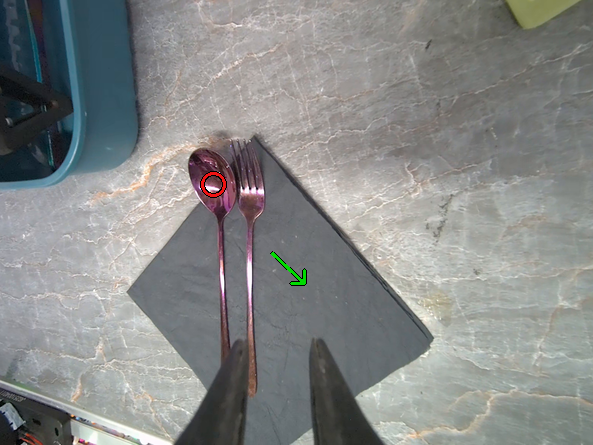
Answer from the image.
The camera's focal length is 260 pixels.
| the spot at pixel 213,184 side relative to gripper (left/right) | left |
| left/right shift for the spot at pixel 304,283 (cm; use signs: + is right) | 2 |
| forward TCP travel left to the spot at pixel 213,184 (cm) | 13 |
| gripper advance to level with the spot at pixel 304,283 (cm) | 10 |
